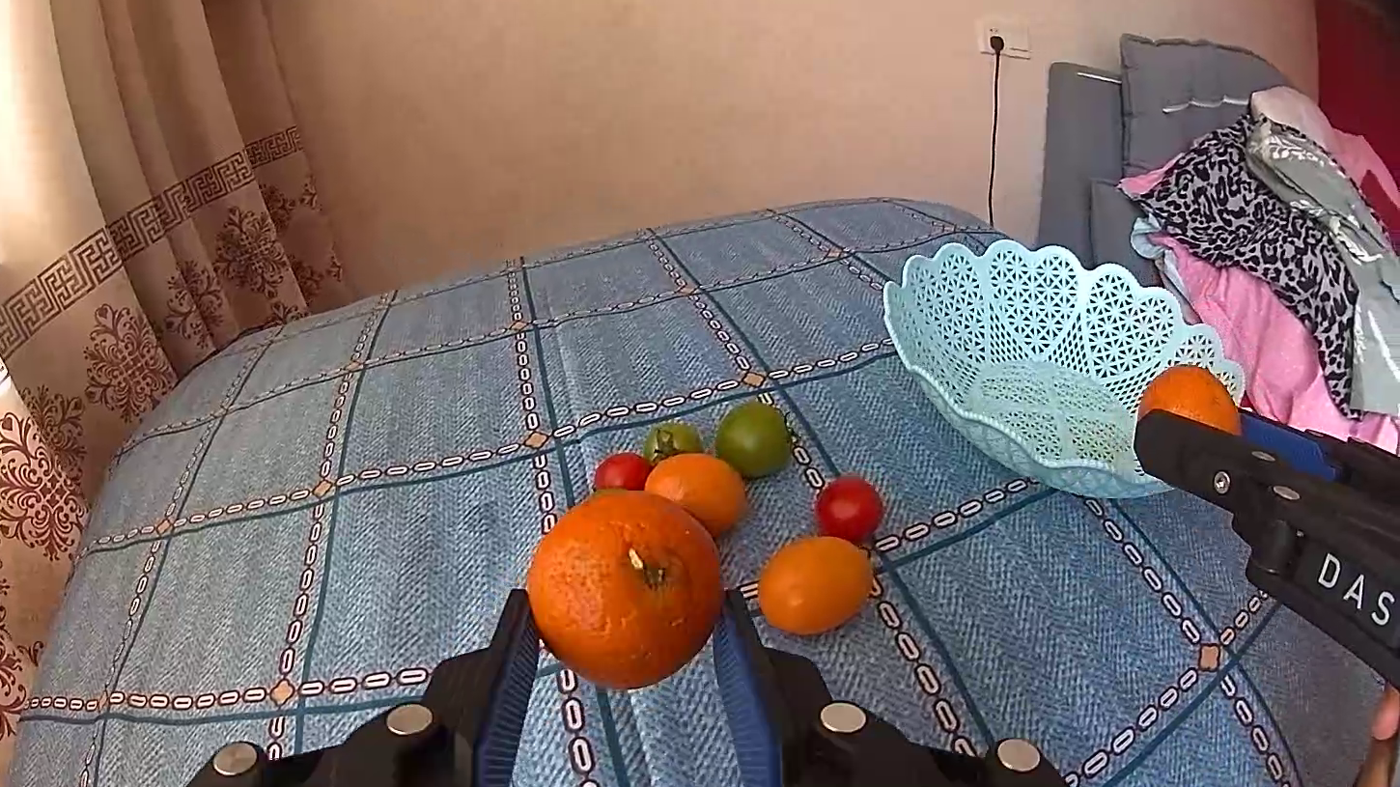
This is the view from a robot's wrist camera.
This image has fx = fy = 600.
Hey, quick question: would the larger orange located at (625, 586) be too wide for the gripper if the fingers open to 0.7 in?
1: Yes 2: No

1: Yes

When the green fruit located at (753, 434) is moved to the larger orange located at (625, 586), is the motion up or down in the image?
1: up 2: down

2: down

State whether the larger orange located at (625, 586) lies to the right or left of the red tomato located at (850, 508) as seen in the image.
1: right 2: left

2: left

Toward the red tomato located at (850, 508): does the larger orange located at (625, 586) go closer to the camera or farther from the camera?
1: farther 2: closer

1: farther

